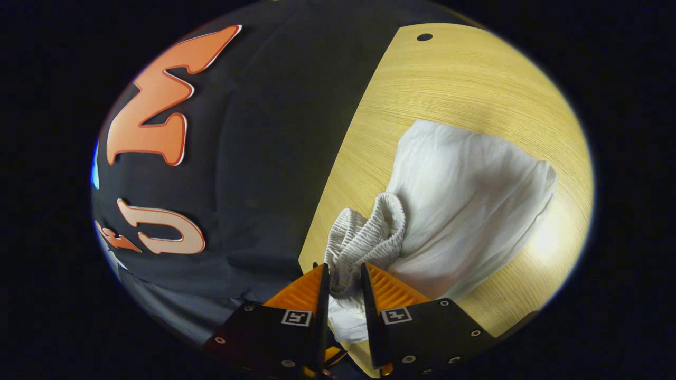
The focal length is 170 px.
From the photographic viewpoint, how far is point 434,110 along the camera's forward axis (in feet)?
0.711

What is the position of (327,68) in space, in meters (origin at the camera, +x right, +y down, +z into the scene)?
(-0.025, -0.304, 0.265)

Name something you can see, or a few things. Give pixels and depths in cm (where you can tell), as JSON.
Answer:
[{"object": "table", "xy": [448, 84], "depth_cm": 18.2}, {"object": "waist", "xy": [364, 238], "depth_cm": 15.4}, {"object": "trousers", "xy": [470, 195]}]

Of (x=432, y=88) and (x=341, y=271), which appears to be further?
(x=432, y=88)

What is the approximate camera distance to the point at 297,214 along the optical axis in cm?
49.4

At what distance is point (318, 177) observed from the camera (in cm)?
44.9

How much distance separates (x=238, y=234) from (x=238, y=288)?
37.5 centimetres

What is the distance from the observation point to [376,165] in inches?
13.17

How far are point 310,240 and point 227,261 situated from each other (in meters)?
0.348

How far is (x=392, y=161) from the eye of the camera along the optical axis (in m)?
0.296

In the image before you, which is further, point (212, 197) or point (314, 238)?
point (314, 238)

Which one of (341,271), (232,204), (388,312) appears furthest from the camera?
(232,204)

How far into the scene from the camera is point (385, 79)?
0.320m

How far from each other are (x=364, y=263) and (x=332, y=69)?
0.402 meters

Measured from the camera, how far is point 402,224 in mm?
167

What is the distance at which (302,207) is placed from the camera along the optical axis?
487 mm

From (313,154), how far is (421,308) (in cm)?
39.2

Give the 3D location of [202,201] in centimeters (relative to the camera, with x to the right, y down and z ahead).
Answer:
(-32.5, 2.1, 30.0)
